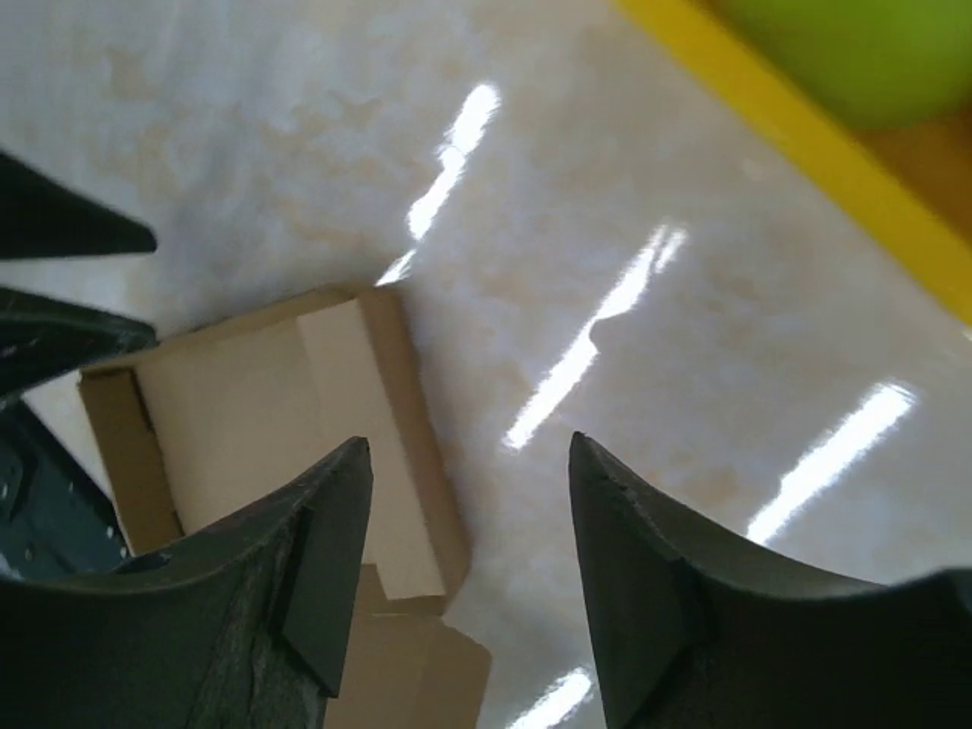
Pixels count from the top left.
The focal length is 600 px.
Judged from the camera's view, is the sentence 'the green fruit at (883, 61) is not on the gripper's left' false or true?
True.
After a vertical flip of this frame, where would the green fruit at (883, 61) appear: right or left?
Right.
